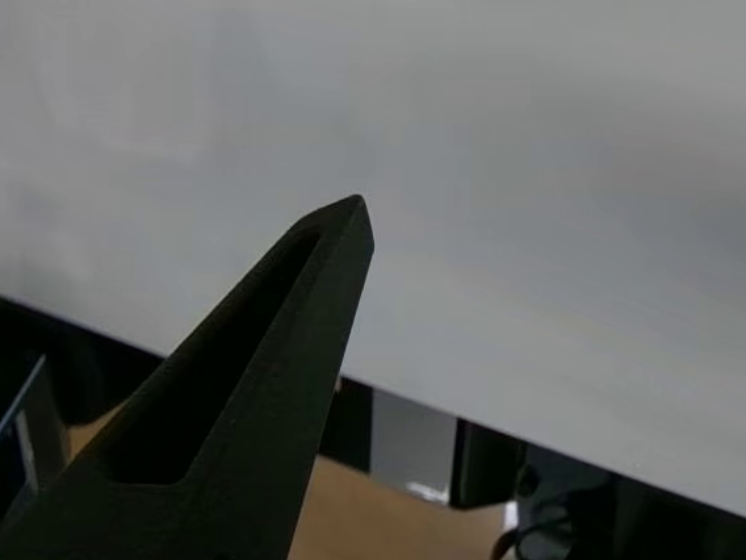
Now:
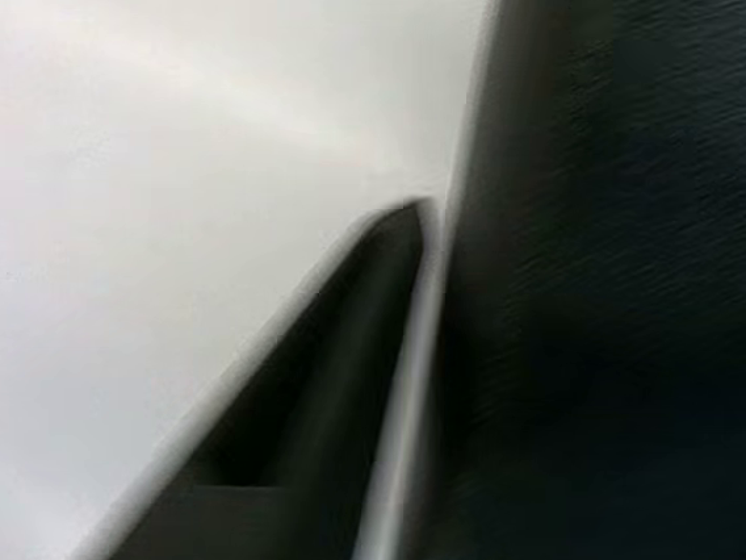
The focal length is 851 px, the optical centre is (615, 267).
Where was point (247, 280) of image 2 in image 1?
out of view
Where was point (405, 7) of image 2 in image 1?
out of view
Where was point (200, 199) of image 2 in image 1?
out of view
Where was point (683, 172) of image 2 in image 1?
out of view
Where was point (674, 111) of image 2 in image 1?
out of view
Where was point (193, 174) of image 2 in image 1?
out of view
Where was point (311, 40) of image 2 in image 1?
out of view
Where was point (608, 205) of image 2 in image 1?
out of view
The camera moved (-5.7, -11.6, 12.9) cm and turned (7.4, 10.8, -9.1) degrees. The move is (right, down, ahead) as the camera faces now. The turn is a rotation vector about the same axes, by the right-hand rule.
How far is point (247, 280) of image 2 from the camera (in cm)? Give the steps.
Match in image 1: out of view, so can't triangulate
Depth ~ 16.2 cm
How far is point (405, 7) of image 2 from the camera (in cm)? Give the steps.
Match in image 1: out of view, so can't triangulate
Depth ~ 14.8 cm
